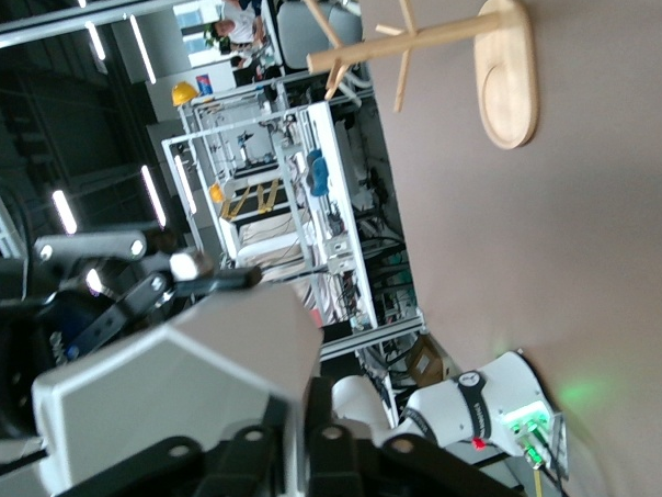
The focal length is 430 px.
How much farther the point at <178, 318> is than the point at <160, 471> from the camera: 6.0 centimeters.
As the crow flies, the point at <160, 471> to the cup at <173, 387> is 6.1 centimeters.
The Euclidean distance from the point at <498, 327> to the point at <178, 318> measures 91.9 centimeters.
